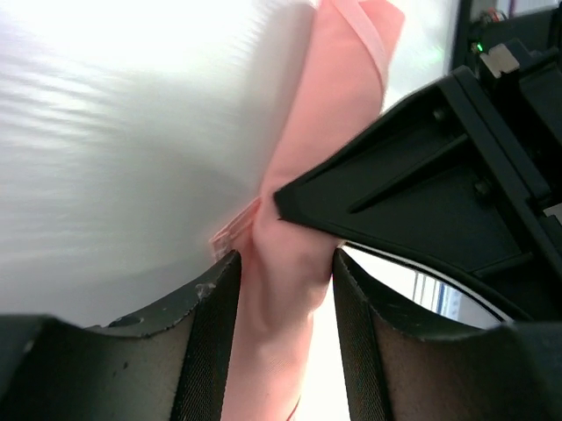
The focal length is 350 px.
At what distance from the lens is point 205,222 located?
0.137 meters

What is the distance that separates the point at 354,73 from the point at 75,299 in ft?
0.444

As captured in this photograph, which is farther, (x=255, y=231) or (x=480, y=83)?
(x=255, y=231)

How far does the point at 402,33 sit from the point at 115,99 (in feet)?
0.656

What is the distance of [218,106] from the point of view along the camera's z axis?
0.134 metres

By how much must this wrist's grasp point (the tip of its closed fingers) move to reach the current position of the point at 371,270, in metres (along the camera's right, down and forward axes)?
(0.062, 0.023, 0.094)

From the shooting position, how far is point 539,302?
9.5cm

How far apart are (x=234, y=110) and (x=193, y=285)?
7.4cm

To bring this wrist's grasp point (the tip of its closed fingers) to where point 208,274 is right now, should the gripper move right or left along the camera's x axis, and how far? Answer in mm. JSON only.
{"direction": "left", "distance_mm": 24}

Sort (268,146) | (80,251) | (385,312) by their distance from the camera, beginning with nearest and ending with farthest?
1. (385,312)
2. (80,251)
3. (268,146)

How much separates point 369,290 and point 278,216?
5.5 cm

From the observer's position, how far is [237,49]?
137mm

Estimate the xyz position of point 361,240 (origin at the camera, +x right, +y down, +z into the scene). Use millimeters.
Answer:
(27, 10, 123)

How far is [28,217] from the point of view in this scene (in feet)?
0.312

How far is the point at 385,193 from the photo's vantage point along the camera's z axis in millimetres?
122

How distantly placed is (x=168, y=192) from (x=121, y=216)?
1.8cm

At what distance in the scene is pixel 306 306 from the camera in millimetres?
148

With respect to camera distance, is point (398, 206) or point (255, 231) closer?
point (398, 206)

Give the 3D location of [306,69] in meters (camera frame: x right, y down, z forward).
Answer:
(0.009, -0.065, 0.156)

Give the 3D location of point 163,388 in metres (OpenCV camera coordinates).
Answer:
(-0.022, 0.032, 0.063)

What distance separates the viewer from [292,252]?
0.458 ft

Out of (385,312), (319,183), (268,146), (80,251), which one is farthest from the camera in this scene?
(268,146)

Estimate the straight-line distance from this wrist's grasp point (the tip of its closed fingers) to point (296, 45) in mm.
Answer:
98

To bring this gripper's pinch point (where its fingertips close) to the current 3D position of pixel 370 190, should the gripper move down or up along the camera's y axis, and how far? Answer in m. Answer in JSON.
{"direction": "up", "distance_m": 0.026}

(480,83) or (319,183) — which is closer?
(480,83)

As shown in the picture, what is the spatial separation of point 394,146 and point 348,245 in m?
0.045

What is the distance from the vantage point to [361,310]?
0.088m
